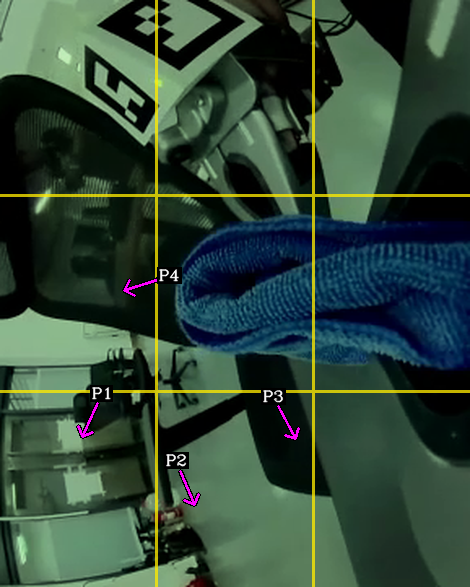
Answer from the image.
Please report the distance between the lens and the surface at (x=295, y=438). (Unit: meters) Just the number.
0.47
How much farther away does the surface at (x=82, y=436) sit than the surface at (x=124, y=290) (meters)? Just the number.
2.68
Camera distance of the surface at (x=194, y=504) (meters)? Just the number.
2.25
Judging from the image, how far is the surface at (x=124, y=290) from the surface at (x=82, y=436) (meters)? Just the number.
4.08
